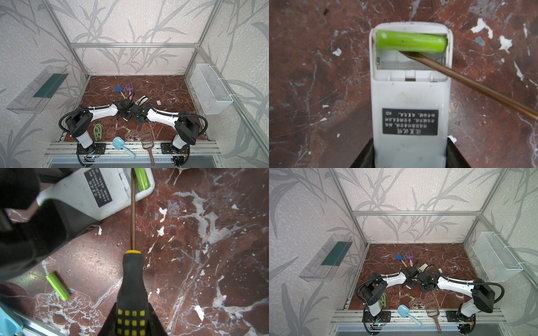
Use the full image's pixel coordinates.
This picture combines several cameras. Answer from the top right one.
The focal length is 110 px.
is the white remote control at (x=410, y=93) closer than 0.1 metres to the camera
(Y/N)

Y

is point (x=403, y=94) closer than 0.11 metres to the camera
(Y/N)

Y

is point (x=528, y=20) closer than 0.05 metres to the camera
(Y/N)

N

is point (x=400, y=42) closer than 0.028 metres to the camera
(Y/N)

N

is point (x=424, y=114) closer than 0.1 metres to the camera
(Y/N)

Y

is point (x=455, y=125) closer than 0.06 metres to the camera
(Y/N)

N

